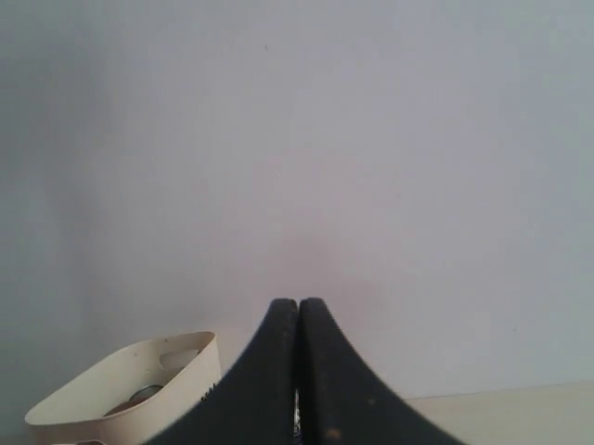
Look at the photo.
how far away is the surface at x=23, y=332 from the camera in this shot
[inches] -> 31.4in
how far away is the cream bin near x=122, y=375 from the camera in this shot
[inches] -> 28.1in
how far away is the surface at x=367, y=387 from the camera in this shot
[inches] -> 3.0in
